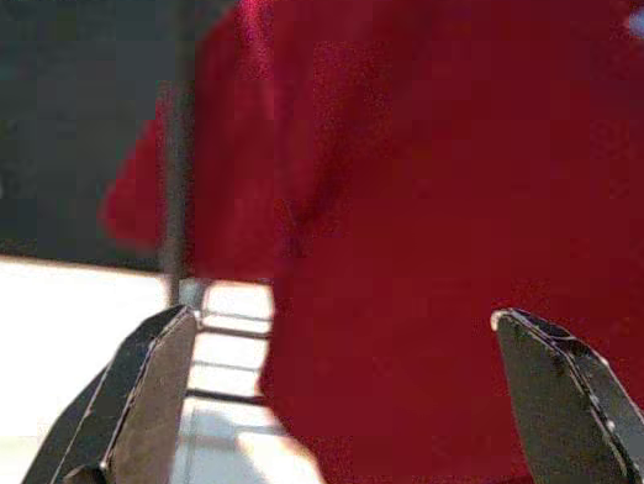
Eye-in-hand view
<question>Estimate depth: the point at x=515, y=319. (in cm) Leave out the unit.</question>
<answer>10.6</answer>
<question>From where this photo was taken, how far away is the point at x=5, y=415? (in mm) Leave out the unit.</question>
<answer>706</answer>
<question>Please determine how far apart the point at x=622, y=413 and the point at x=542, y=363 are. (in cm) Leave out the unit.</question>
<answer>1.8</answer>
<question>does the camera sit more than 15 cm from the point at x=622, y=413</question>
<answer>no</answer>
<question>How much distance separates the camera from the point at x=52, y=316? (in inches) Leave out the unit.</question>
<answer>32.1</answer>
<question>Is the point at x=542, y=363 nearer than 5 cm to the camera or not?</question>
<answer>no</answer>
